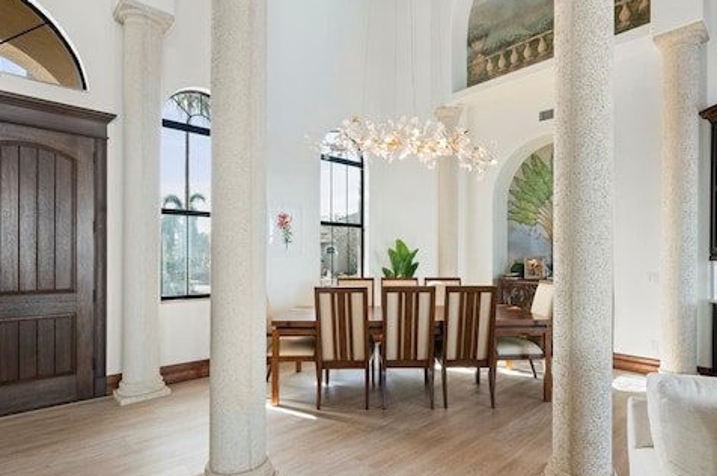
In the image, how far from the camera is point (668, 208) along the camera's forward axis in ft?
14.6

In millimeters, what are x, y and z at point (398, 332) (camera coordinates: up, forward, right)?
(-820, 3741, 354)

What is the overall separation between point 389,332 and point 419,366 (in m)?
0.42

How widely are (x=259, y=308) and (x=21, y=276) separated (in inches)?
108

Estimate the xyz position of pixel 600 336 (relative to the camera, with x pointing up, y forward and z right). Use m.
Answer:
(-0.53, 2.22, 1.29)

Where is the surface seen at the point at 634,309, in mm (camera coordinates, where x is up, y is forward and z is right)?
(-841, 4865, 3245)

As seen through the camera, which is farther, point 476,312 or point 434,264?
point 434,264

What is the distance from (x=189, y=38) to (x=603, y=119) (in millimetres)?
4441

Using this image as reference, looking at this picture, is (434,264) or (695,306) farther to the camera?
(434,264)

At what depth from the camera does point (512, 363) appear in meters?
5.18

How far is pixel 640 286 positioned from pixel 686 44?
2618 millimetres

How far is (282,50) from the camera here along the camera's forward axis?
6.00 m

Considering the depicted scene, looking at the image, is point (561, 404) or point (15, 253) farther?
point (15, 253)

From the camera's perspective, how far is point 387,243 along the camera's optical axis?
693 cm

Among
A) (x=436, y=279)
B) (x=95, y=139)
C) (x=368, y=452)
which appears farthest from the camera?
(x=436, y=279)

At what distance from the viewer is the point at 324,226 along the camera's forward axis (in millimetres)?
6472

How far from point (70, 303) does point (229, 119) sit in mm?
2862

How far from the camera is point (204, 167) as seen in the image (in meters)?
5.33

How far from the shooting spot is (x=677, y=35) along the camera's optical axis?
4.46 meters

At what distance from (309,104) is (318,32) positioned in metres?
1.08

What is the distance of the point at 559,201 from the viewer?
237cm

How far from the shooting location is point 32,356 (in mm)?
3963

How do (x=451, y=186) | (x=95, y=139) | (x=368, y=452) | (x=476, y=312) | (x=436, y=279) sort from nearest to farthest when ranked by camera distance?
1. (x=368, y=452)
2. (x=476, y=312)
3. (x=95, y=139)
4. (x=436, y=279)
5. (x=451, y=186)
